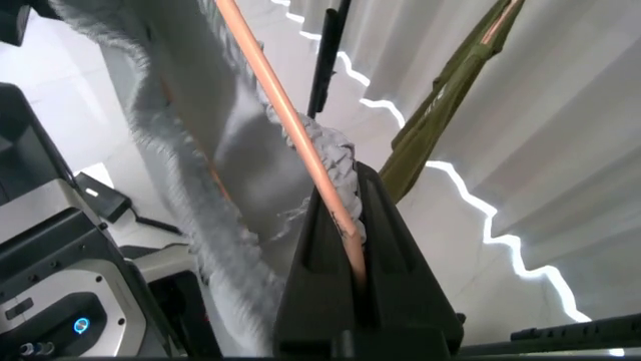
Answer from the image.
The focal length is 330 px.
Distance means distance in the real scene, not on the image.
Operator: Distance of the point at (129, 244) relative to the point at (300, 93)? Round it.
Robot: Around 96 centimetres
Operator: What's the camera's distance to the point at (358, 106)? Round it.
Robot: Around 156 centimetres
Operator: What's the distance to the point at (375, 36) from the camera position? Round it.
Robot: Around 145 centimetres
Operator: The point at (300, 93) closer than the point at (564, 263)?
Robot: Nope
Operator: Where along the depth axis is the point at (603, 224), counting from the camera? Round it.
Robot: Around 100 centimetres
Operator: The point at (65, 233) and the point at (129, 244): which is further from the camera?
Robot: The point at (129, 244)
